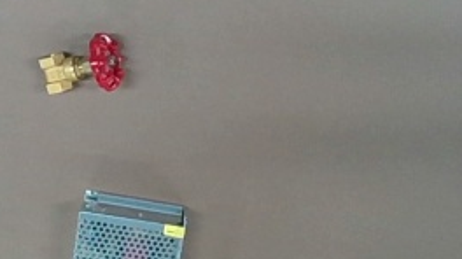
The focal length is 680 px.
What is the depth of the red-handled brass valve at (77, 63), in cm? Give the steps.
Actual size ≈ 7.7 cm
Opposite edges: (39, 66), (123, 61)
Size in pixels = √((123 - 39)² + (66 - 61)²) = 84 px
Distance = focal length × actual size / size in pixels = 680 × 7.7 / 84 = 62.3 cm
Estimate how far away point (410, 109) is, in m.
0.63
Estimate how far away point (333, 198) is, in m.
0.65
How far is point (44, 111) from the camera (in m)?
0.65
